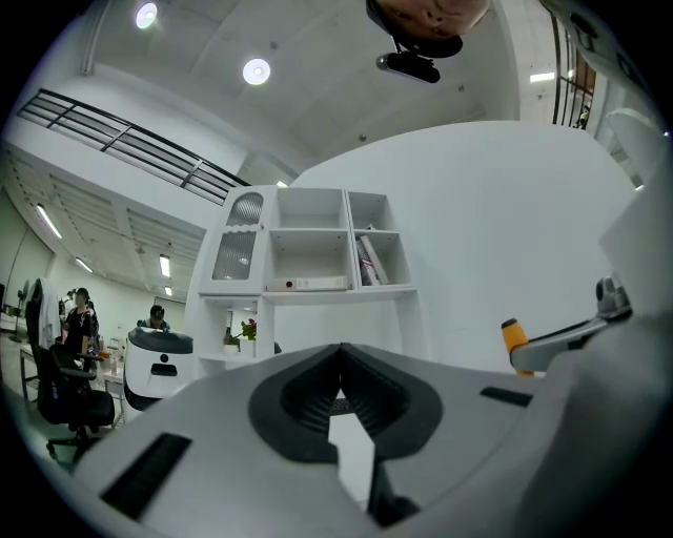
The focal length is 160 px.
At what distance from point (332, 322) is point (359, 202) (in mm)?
924

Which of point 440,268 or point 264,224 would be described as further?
point 440,268

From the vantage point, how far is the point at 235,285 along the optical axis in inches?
23.01

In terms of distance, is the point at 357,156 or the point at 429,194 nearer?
the point at 429,194

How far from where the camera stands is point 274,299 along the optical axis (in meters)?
0.676

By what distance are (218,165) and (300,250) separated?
2862mm

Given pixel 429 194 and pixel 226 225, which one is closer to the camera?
pixel 226 225

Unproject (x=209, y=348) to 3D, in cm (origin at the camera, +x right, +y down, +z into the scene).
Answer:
(-56.3, 35.1, 53.7)

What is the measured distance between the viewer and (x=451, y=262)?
843 mm

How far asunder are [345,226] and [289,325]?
3.863ft

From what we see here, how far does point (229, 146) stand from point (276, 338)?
12.256 feet

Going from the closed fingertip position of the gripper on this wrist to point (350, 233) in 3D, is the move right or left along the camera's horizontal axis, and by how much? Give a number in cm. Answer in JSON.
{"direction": "right", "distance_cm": 5.3}

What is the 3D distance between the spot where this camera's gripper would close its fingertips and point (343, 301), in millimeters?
683

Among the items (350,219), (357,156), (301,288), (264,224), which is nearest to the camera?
(301,288)

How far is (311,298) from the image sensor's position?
69.7 cm

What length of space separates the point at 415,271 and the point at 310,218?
0.800 m

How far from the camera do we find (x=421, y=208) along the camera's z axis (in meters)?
1.054

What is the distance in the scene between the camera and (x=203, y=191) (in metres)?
1.801

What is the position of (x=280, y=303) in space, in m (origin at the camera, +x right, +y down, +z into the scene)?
(-0.288, 0.172, 0.747)

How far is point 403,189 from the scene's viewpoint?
1.191 m

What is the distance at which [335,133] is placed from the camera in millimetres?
3662

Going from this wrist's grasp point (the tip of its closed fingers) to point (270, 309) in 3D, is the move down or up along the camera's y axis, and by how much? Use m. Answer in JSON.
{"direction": "down", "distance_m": 0.144}

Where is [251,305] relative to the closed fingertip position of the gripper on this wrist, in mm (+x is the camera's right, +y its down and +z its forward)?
(-400, 114, 545)

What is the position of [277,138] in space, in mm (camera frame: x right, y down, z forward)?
(-1551, -3304, 3189)

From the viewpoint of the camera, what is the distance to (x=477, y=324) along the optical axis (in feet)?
2.184

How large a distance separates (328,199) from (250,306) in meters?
0.769

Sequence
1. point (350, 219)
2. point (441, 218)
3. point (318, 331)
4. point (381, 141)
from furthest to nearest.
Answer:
point (381, 141)
point (318, 331)
point (441, 218)
point (350, 219)
